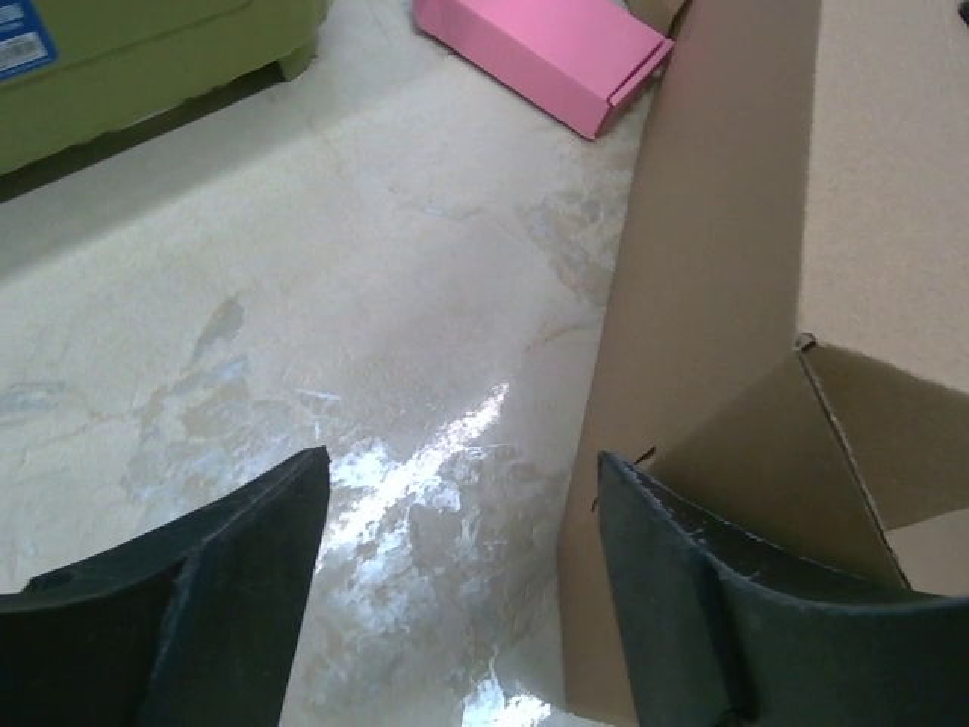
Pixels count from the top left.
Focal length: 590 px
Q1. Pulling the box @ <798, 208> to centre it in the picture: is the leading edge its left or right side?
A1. left

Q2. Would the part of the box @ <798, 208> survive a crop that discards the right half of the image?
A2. no

